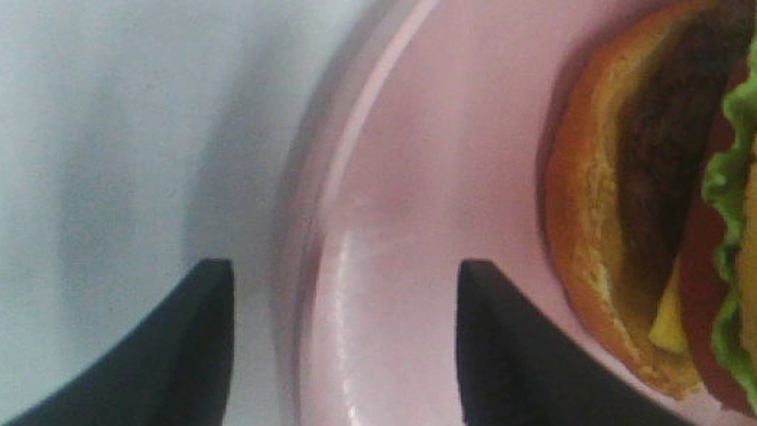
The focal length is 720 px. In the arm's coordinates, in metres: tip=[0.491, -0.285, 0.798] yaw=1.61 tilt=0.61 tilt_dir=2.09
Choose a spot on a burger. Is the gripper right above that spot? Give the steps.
Burger: at (695, 221)
Going straight down, the gripper lands at: (246, 253)
Offset right in the picture ≈ 0.081 m
Offset up in the picture ≈ 0.007 m
Picture right, in the arm's axes = (cos(yaw), sin(yaw)) = (cos(1.61), sin(1.61)) = (-0.039, 0.999)
Picture up, in the arm's axes = (-sin(yaw), cos(yaw)) = (-0.999, -0.039)
Move = offset right × picture right + offset up × picture up = 0.081 × (-0.039, 0.999) + 0.007 × (-0.999, -0.039) = (-0.010, 0.081) m
Goal = tip + move = (0.491, -0.285) + (-0.010, 0.081) = (0.481, -0.204) m
Distance to move = √((-0.010)² + 0.081²) = 0.082 m
Lined up (within 0.02 m)? 0.082 ≥ 0.02, so no
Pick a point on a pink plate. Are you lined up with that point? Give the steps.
Pink plate: at (435, 165)
Going straight down, the gripper lands at: (246, 253)
Offset right in the picture ≈ 0.047 m
Offset up in the picture ≈ 0.016 m
Picture right, in the arm's axes = (cos(yaw), sin(yaw)) = (cos(1.61), sin(1.61)) = (-0.039, 0.999)
Picture up, in the arm's axes = (-sin(yaw), cos(yaw)) = (-0.999, -0.039)
Move = offset right × picture right + offset up × picture up = 0.047 × (-0.039, 0.999) + 0.016 × (-0.999, -0.039) = (-0.018, 0.046) m
Goal = tip + move = (0.491, -0.285) + (-0.018, 0.046) = (0.473, -0.239) m
Distance to move = √((-0.018)² + 0.046²) = 0.049 m
Lined up (within 0.02 m)? 0.049 ≥ 0.02, so no
